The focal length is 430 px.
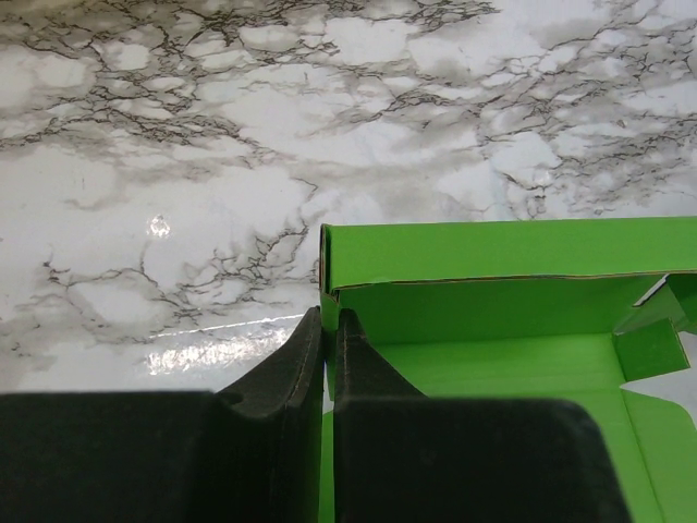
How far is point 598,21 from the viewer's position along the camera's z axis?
1.007ft

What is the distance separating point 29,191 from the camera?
24.9 centimetres

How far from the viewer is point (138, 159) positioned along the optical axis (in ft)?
0.85

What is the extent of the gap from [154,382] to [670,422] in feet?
0.78

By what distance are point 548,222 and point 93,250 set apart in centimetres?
23.6

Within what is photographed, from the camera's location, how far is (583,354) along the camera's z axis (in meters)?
0.18

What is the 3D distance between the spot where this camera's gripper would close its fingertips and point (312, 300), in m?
0.09

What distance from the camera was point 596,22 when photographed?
1.005 ft

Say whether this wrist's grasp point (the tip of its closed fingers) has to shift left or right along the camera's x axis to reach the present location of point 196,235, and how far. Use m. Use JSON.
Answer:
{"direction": "left", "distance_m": 0.083}

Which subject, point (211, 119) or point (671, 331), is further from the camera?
point (211, 119)

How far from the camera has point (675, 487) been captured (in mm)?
161

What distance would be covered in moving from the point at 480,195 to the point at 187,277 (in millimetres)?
180

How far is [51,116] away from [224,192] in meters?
0.12

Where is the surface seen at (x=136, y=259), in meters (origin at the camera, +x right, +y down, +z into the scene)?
(-0.122, -0.004, 0.240)

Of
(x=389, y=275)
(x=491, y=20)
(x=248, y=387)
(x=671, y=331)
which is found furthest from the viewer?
(x=491, y=20)

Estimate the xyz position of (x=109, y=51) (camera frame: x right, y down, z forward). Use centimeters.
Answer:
(-16.1, -14.3, 28.0)

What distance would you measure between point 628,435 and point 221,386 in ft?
0.62

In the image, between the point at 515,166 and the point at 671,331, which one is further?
the point at 515,166

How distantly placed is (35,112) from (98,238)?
0.322 ft

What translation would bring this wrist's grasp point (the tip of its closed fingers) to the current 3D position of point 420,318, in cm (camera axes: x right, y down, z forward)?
(3.3, 0.1, 1.3)

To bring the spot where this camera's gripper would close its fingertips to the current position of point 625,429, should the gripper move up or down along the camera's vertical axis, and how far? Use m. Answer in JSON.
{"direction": "down", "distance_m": 0.047}

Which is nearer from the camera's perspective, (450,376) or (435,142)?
(450,376)

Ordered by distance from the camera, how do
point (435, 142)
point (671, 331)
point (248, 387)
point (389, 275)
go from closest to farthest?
point (248, 387), point (389, 275), point (671, 331), point (435, 142)

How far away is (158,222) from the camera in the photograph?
0.25 metres

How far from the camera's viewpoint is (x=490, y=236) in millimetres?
120

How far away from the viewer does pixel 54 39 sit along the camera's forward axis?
0.919ft

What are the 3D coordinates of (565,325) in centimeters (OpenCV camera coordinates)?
(8.9, 2.4, 17.5)
